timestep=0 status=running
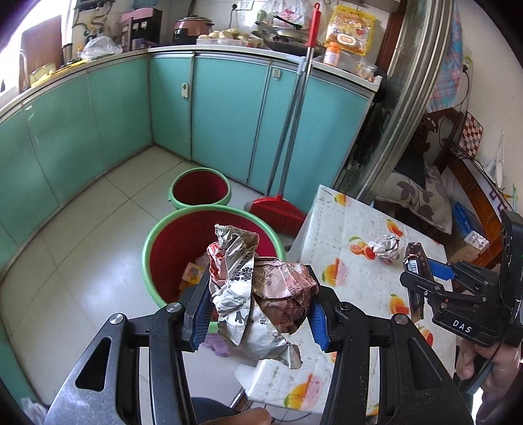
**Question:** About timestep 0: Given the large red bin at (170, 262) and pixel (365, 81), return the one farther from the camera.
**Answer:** pixel (365, 81)

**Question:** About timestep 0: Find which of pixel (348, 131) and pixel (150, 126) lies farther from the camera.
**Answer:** pixel (150, 126)

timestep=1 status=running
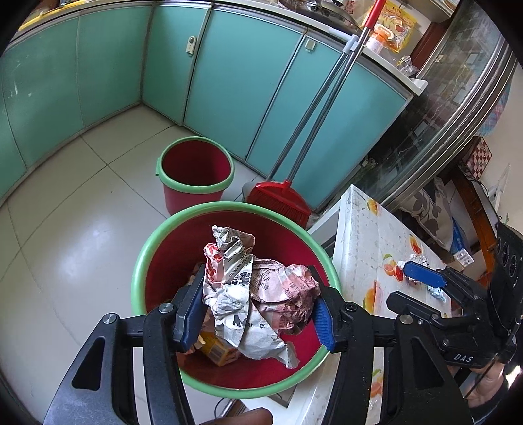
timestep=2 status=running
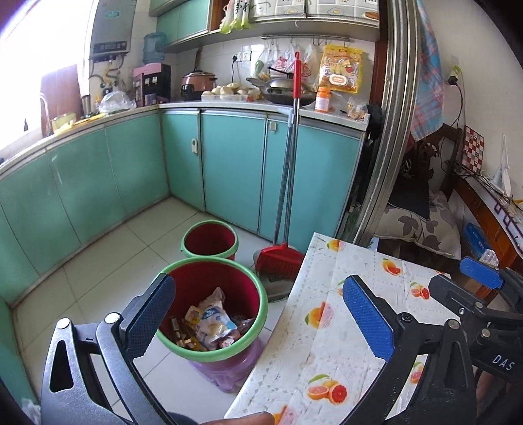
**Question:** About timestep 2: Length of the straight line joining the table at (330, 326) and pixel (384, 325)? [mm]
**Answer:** 360 millimeters

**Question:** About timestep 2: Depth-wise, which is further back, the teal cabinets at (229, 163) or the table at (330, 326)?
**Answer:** the teal cabinets

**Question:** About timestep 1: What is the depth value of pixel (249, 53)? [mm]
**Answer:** 601 millimeters

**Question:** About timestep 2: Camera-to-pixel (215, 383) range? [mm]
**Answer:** 525 millimeters

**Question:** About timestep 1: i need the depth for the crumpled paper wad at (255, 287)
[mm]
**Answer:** 82 millimeters

